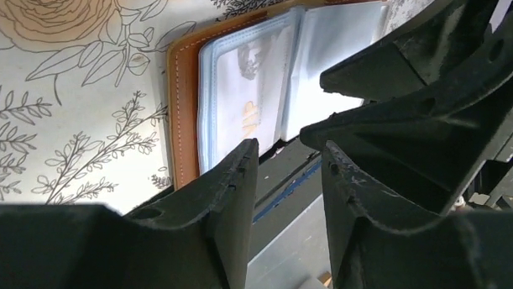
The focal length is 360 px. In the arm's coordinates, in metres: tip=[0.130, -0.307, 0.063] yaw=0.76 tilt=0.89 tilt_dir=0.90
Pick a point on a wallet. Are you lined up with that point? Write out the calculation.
Wallet: pixel (183, 50)
Where the gripper would land if lowered vertically: (209, 95)
Offset right in the picture ≈ -0.006 m
Offset up in the picture ≈ 0.027 m
Picture right, in the arm's axes = (cos(yaw), sin(yaw)) = (cos(0.76), sin(0.76)) = (0.725, 0.689)
Picture up, in the arm's axes = (-sin(yaw), cos(yaw)) = (-0.689, 0.725)
Move = offset right × picture right + offset up × picture up = -0.006 × (0.725, 0.689) + 0.027 × (-0.689, 0.725) = (-0.023, 0.015) m
Target = tip + move = (0.130, -0.307) + (-0.023, 0.015) = (0.107, -0.292) m
Distance to move = √((-0.023)² + 0.015²) = 0.027 m
Lined up (within 0.02 m)? 0.027 ≥ 0.02, so no
